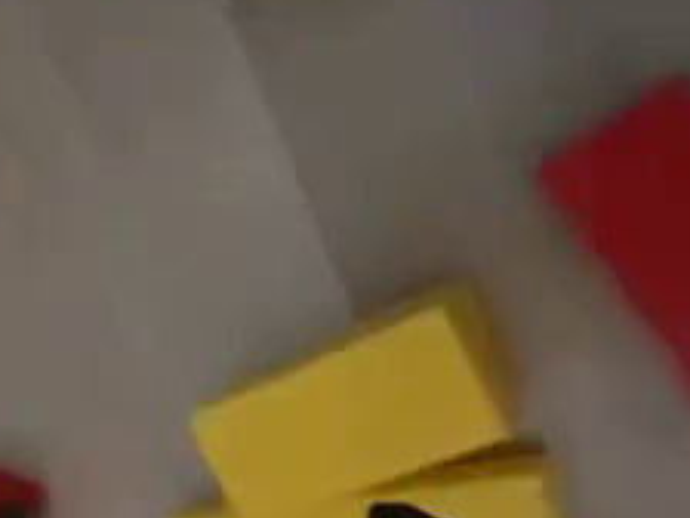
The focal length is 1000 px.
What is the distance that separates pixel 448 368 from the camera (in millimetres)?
202

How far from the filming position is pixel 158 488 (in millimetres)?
251

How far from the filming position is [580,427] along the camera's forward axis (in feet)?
0.747

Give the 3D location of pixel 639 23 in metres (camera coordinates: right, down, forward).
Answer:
(0.054, -0.044, 0.215)

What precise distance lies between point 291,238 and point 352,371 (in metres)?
0.042

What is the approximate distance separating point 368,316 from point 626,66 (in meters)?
0.071

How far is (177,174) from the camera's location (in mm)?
238

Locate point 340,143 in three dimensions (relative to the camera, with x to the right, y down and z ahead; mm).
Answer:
(-2, -25, 230)

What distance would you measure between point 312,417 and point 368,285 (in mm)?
37

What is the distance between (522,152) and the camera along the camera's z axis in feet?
0.730

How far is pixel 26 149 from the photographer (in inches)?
9.68

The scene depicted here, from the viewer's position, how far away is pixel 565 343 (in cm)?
22.6

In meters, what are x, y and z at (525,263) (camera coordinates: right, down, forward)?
(0.036, 0.002, 0.225)

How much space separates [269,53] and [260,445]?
86mm

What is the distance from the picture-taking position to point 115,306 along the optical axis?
247mm

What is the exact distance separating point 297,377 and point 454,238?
4.6 centimetres

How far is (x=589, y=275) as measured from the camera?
0.733 ft
